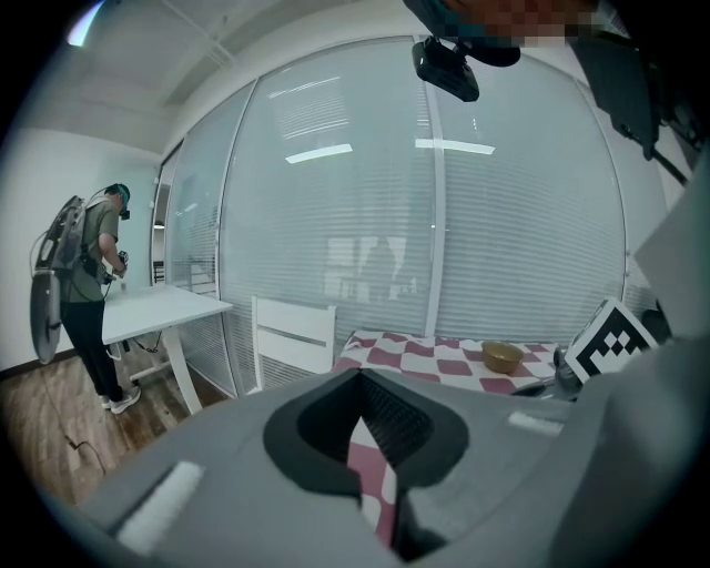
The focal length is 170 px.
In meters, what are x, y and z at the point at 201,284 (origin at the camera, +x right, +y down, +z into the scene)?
(-0.923, -0.003, 0.788)

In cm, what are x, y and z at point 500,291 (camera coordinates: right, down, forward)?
(47.2, 2.0, 44.6)

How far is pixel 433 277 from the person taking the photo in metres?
0.49

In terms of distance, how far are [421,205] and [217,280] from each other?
987 mm

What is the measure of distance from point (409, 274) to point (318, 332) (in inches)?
13.07

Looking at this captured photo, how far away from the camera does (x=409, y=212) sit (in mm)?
491

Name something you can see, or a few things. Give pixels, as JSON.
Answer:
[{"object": "person", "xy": [89, 276]}, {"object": "small bowl", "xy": [501, 355]}]

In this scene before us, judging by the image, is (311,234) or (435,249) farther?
(311,234)

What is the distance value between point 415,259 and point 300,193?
0.49 m

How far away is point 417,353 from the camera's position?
40.5cm

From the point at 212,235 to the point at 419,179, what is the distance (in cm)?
101.8

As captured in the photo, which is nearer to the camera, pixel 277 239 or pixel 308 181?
pixel 308 181

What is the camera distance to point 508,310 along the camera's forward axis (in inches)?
17.43

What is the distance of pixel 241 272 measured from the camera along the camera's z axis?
2.267 feet

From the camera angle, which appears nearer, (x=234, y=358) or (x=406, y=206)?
(x=406, y=206)

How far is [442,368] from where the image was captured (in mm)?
336

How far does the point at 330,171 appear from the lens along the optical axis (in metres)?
0.54

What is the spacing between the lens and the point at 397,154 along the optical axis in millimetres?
472
